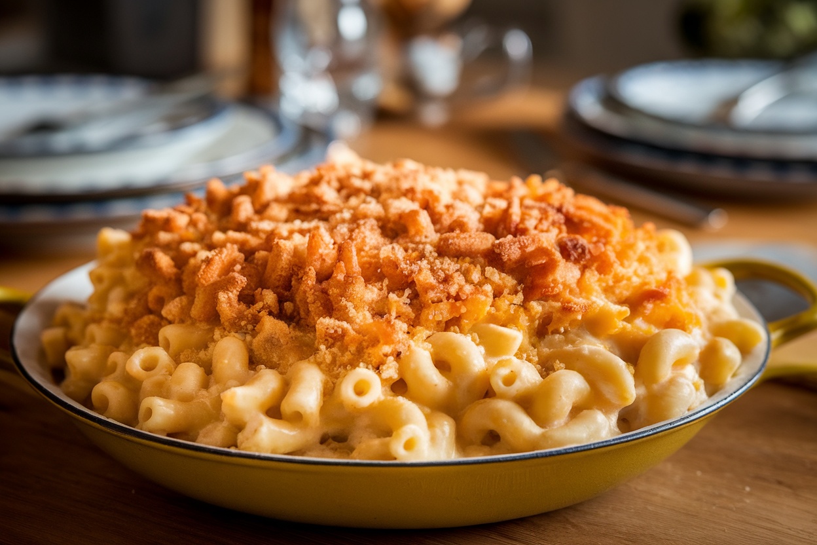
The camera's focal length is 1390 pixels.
Estimate how far from the lens the dark rim of dish is.
1. 88.6 cm
2. 25.9 cm
3. 39.1 cm
4. 58.9 cm
3
Give me the longest visible dimension of the dark rim of dish.
1. 20.9 cm
2. 36.7 cm
3. 64.4 cm
1
Estimate the camera's range to the baked macaroni and cheese.
1. 27.1 cm
2. 16.9 cm
3. 43.4 cm
3
How long is the baked macaroni and cheese in reality?
1. 46.4 cm
2. 196.1 cm
3. 22.6 cm
4. 95.4 cm
3
depth from camera for the silverware at <612, 185>
1. 78.5 cm
2. 134.3 cm
1
